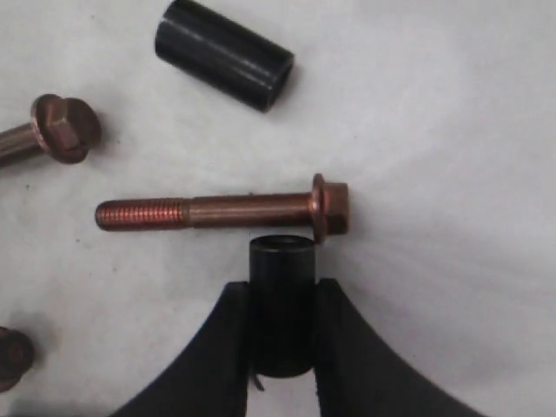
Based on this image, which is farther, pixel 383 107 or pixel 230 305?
pixel 383 107

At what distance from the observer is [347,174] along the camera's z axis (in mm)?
146

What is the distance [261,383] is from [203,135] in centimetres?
9.1

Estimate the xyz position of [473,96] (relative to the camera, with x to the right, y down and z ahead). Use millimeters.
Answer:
(63, -31, 141)

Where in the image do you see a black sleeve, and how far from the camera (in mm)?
[281, 260], 105 mm

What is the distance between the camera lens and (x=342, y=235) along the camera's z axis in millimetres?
148

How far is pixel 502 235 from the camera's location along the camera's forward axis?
0.145 m

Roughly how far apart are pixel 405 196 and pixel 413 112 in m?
0.028

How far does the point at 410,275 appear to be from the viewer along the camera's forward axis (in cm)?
14.8

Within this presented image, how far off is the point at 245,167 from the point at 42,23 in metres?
0.085

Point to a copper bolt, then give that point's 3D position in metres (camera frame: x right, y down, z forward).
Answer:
(225, 211), at (-0.018, 0.007, 0.137)

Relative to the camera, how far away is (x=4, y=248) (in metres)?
0.157

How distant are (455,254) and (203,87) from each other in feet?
0.340

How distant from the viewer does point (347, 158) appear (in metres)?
0.146

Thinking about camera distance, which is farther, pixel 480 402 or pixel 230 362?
pixel 480 402

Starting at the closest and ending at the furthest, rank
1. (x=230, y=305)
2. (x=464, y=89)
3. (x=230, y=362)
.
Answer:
(x=230, y=362)
(x=230, y=305)
(x=464, y=89)

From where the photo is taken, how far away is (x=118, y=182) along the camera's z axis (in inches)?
5.96

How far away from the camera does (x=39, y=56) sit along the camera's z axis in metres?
0.148

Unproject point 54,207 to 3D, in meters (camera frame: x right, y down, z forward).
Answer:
(-0.081, 0.006, 0.154)
